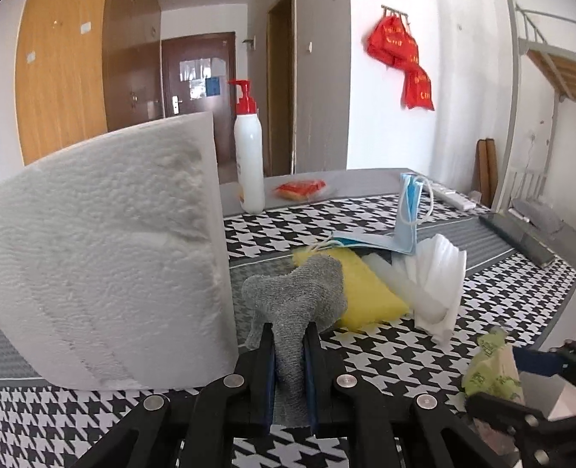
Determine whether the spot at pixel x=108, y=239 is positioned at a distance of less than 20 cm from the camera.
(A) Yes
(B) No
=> (A)
